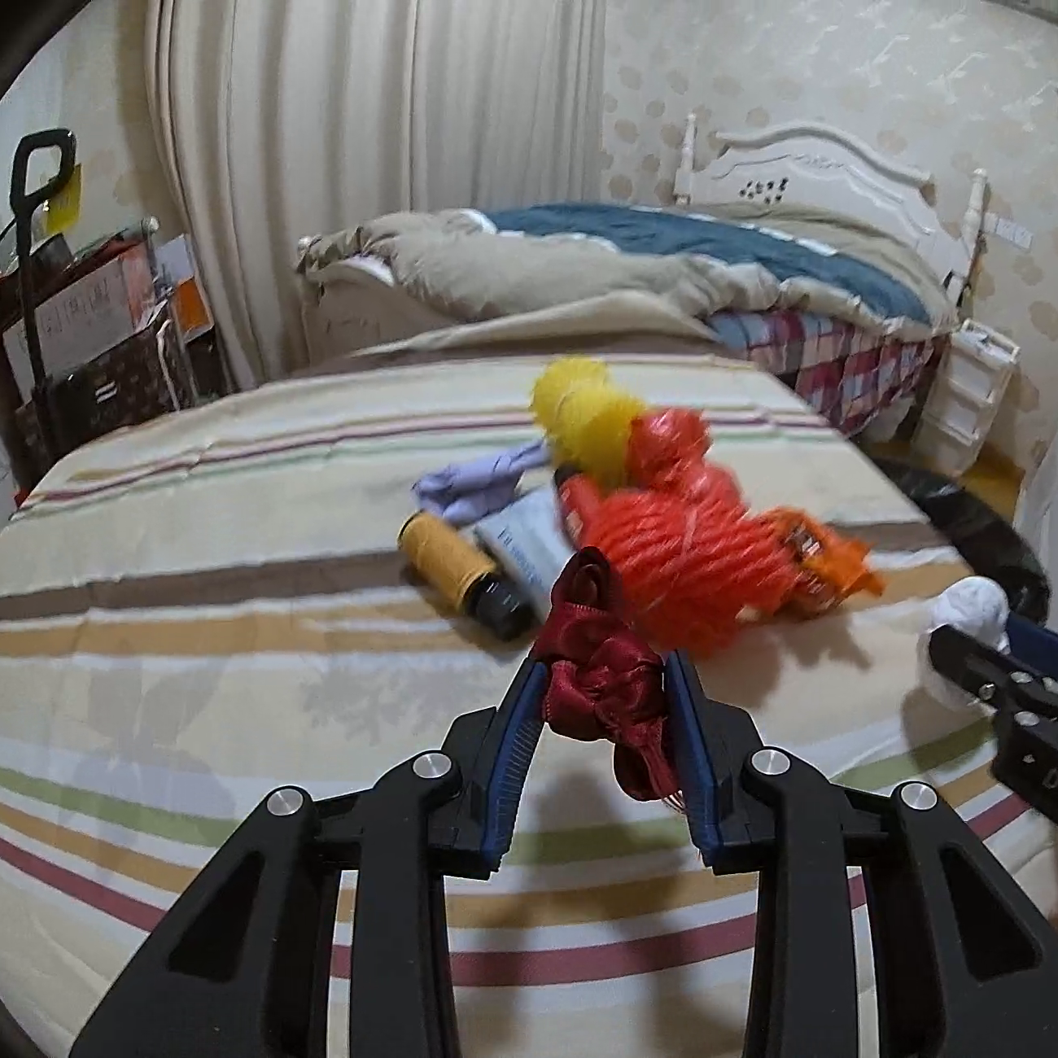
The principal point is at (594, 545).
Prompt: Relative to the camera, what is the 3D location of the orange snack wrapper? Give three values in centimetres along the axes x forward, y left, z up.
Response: (19.6, -9.3, -0.6)

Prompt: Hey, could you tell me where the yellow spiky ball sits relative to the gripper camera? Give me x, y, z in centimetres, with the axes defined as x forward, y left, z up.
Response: (26.4, 1.2, 7.6)

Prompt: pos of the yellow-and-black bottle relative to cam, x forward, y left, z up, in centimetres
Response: (19.6, 5.7, -1.1)

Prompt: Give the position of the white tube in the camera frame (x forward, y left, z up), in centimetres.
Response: (20.7, 3.1, -0.1)

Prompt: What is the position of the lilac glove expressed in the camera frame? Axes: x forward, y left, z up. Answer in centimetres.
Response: (24.9, 6.3, 3.2)

